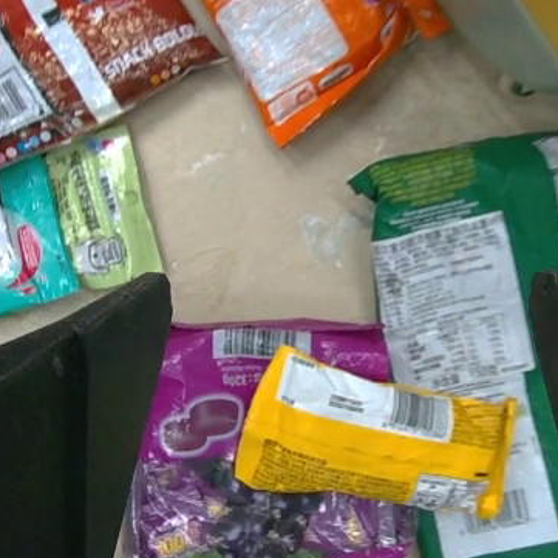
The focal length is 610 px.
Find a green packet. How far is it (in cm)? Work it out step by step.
Location: (107, 229)
Edges: (61, 220), (143, 199)
Apparent size = √((143 − 61)² + (220 − 199)²) = 85 px
Real size ≈ 4.6 cm
Depth = focal length × real size ÷ apparent size = 610 × 4.6 ÷ 85 = 33.0 cm
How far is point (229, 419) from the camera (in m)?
0.283
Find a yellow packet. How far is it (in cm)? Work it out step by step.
Location: (323, 430)
Edges: (250, 414), (507, 457)
Apparent size = √((507 − 250)² + (457 − 414)²) = 261 px
Real size ≈ 12.6 cm
Depth = focal length × real size ÷ apparent size = 610 × 12.6 ÷ 261 = 29.4 cm
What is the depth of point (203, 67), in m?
0.361
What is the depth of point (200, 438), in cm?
27.9
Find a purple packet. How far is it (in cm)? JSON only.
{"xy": [200, 526], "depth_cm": 27.4}
